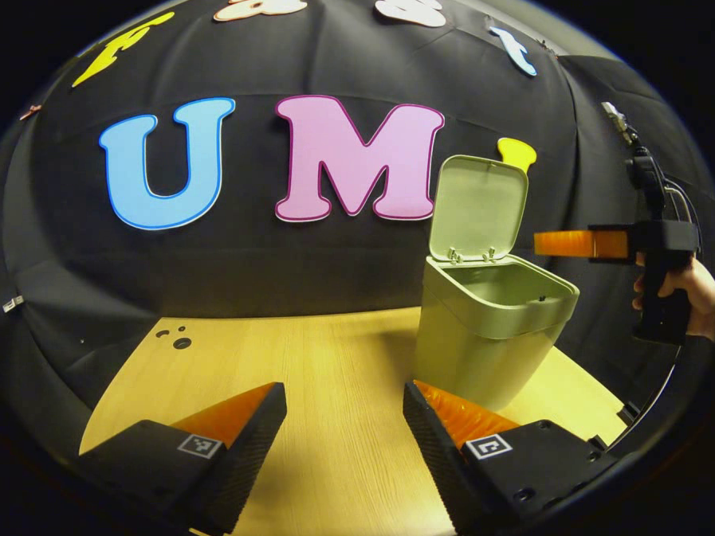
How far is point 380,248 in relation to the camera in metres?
0.58

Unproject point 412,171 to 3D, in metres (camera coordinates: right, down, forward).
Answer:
(0.121, -0.236, 0.508)

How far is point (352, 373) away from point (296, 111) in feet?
1.97

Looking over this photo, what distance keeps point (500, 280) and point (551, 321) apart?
18.5cm

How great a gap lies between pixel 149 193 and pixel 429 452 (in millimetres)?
598

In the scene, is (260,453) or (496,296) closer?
(260,453)

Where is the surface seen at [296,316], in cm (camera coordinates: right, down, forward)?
(-16.2, 14.6, 65.0)

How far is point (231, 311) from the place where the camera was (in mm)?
597

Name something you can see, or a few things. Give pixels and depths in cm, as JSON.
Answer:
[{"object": "wooden table", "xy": [325, 378], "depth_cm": 46.0}, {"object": "pale green bin", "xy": [489, 342], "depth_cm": 26.1}]

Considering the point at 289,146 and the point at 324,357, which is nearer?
the point at 289,146

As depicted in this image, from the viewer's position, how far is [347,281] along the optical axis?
0.62 meters

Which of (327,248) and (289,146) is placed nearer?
(289,146)

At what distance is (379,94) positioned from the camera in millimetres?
419

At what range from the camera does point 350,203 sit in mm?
508

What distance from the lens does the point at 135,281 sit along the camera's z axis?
0.46 meters

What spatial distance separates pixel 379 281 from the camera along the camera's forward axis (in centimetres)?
63.8

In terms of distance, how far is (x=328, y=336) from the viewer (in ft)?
1.96

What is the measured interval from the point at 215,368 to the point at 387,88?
30.49 inches
